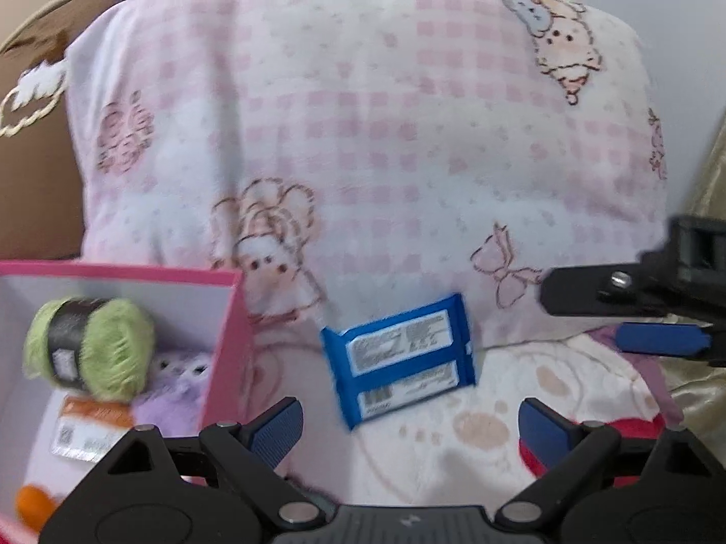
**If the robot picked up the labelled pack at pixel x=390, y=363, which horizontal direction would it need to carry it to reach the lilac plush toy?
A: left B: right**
A: left

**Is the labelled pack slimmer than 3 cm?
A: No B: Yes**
A: No

